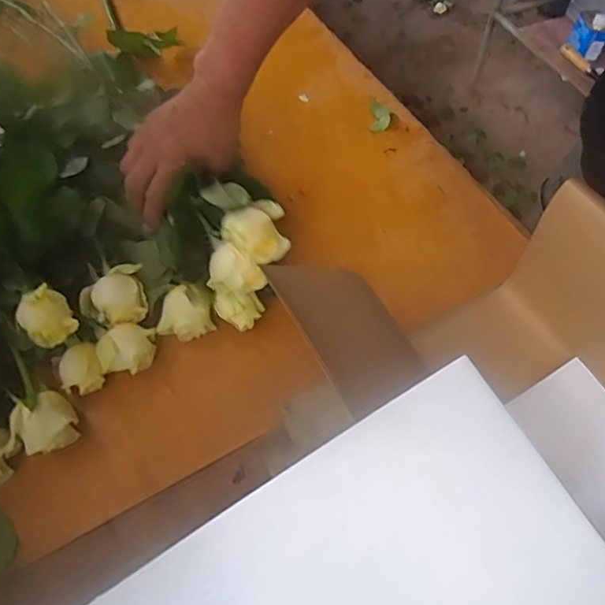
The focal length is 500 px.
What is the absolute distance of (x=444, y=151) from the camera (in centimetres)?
61.3

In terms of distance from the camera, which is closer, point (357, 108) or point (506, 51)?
point (357, 108)

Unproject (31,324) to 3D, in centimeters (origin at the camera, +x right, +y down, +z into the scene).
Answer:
(-21.6, 1.6, 43.0)

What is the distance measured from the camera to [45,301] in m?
0.432

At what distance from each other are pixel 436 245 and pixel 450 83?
1386 mm

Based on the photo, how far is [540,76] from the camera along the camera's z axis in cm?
162.5

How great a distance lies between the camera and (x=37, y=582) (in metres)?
0.412

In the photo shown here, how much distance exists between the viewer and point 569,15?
134.8 cm

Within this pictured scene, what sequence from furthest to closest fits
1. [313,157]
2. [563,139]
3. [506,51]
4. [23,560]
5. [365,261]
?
[506,51] > [563,139] > [313,157] > [365,261] > [23,560]

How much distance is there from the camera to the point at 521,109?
63.62 inches

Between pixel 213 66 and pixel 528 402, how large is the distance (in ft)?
1.353

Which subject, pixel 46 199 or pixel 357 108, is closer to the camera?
pixel 46 199

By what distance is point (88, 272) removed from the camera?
507mm

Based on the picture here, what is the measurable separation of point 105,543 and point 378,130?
519mm

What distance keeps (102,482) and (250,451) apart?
0.121 m

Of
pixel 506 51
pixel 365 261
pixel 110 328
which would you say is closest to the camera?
pixel 110 328

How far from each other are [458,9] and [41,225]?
2.000 meters

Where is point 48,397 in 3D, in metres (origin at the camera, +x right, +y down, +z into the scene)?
(-0.208, 0.076, 0.448)

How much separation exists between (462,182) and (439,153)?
0.164ft

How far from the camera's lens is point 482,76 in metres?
1.679

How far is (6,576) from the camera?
1.364 ft

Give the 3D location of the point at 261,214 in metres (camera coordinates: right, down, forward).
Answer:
(-0.036, -0.078, 0.444)

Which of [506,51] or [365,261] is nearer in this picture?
[365,261]
